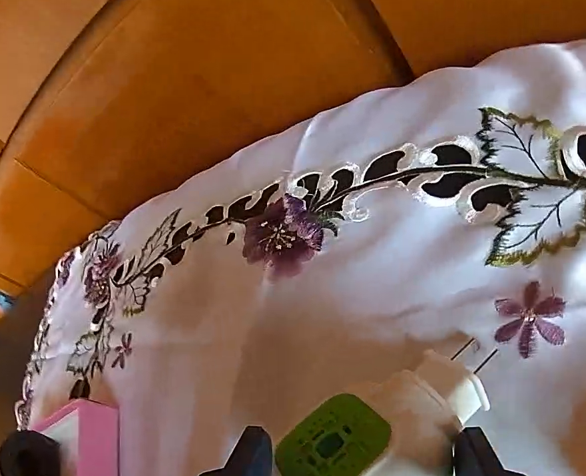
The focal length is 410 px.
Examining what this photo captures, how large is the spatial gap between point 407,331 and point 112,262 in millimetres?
309

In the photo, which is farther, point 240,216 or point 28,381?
point 28,381

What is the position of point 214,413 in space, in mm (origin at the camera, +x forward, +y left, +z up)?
(192, 42, -87)

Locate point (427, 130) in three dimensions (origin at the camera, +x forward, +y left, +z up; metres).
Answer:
(0.207, -0.069, 0.060)

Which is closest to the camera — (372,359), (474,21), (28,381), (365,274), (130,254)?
(372,359)

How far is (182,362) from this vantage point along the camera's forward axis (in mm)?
228

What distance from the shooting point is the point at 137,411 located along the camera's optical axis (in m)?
0.23

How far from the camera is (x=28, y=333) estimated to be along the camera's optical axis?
0.52 metres

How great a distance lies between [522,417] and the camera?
113mm

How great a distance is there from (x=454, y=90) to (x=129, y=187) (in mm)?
358

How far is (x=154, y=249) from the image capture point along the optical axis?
31.9 centimetres

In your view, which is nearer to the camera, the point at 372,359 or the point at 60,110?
the point at 372,359

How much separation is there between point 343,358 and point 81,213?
1.475 feet

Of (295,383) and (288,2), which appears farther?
(288,2)

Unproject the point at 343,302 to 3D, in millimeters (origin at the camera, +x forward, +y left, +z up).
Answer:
(182, -23, -29)

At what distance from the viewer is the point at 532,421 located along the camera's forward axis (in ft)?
0.36

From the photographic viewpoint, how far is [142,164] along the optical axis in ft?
1.34

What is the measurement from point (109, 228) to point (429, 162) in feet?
1.18

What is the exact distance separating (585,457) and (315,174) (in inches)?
7.85

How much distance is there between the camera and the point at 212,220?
0.28m

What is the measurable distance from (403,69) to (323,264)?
0.606 feet

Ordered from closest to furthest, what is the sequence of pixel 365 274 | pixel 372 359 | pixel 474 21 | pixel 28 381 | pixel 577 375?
pixel 577 375
pixel 372 359
pixel 365 274
pixel 474 21
pixel 28 381

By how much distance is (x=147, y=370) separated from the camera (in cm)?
24.6
